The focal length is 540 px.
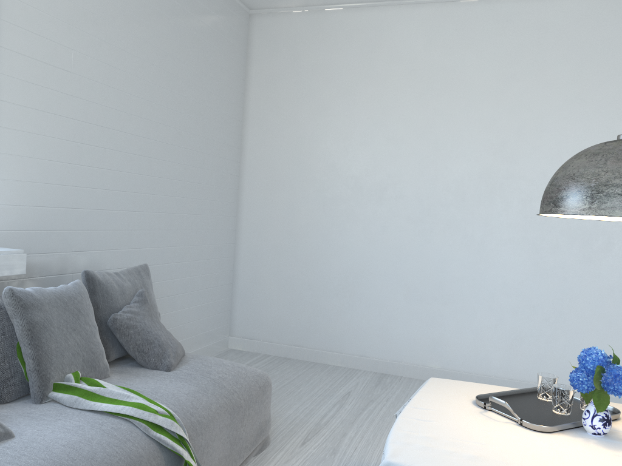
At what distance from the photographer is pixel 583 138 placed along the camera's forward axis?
4.78 meters

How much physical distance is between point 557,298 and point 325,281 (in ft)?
7.25

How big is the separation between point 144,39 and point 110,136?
87 centimetres

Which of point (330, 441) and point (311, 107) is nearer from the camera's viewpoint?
point (330, 441)

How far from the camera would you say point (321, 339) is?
5.62 metres

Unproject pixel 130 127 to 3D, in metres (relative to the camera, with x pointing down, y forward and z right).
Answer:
(-0.88, 4.13, -1.38)

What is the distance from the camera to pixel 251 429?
3.29 meters

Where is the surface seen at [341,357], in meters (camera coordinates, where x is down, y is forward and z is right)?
(1.18, 5.54, 0.31)

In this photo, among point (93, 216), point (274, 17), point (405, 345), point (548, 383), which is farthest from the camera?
point (274, 17)

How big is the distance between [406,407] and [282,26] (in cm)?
453

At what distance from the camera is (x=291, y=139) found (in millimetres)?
5682

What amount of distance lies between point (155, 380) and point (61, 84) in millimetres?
1974

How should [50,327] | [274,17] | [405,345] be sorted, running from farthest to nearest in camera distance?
[274,17], [405,345], [50,327]

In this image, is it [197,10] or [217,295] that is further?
[217,295]

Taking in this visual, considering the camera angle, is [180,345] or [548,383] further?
[180,345]

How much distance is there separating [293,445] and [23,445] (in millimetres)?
1848

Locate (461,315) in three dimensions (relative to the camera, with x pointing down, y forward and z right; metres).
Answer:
(0.70, 5.16, 1.45)

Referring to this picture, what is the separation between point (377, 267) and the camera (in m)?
5.41

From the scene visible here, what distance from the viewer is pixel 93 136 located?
3766 mm

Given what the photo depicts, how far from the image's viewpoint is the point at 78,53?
3568mm

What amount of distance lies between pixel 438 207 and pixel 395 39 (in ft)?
5.63

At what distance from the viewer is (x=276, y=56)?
5716mm

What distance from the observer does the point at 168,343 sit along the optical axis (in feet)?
11.0
